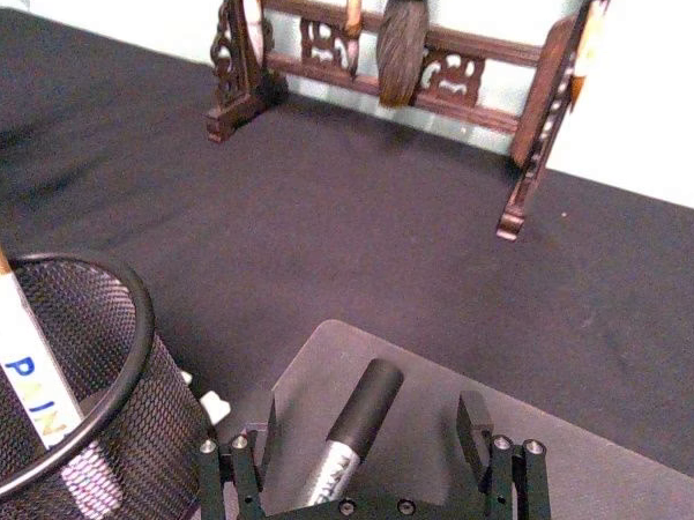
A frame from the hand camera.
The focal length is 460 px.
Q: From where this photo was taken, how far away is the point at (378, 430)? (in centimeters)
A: 20.6 centimeters
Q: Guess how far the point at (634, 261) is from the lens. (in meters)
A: 0.289 meters
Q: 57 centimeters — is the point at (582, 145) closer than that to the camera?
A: yep
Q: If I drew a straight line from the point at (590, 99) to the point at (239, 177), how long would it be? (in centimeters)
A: 26.1 centimeters
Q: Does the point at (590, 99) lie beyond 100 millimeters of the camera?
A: yep
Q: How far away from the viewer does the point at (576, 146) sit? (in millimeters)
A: 341 millimeters
